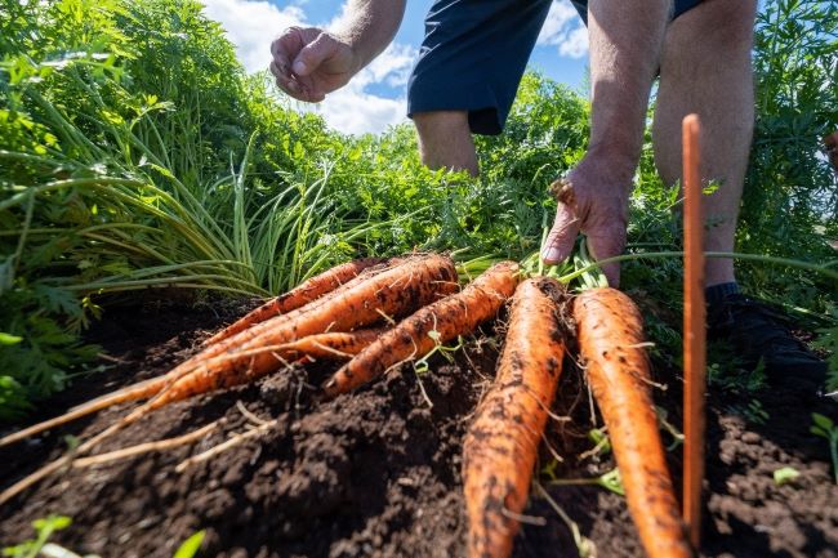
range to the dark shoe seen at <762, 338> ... 71.4 centimetres
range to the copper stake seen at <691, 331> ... 34.7 centimetres
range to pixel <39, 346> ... 54.5 centimetres
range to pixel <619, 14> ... 72.5 centimetres
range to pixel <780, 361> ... 67.2 centimetres
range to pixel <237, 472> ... 46.6 centimetres
